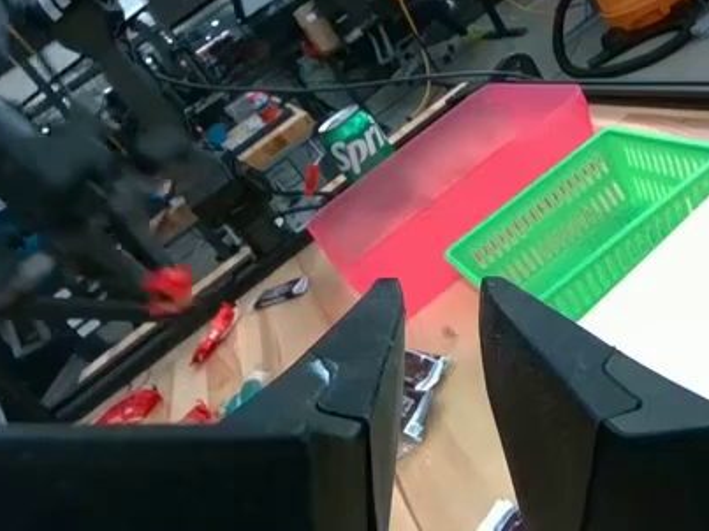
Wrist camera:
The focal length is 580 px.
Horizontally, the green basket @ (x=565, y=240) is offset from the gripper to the right.
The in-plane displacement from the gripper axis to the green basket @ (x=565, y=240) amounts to 11 centimetres right and 11 centimetres down.
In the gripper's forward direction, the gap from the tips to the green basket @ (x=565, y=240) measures 28 centimetres.
